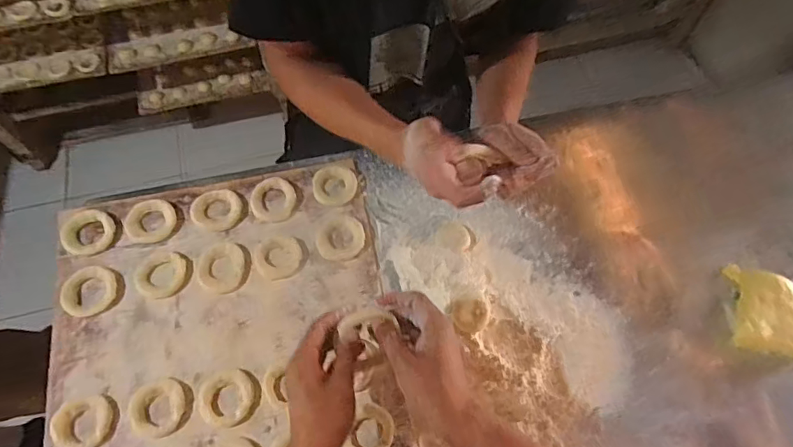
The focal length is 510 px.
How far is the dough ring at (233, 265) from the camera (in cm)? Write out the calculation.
Edges: (222, 242), (222, 294)
Actual size ≈ 7.0 cm
Apparent size = 294 - 242 = 52 px
Depth = focal length * actual size / apparent size = 510 * 7.0 / 52 = 68.7 cm
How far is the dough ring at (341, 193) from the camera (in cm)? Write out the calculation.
Edges: (312, 185), (358, 185)
Actual size ≈ 6.8 cm
Apparent size = 358 - 312 = 46 px
Depth = focal length * actual size / apparent size = 510 * 6.8 / 46 = 75.4 cm
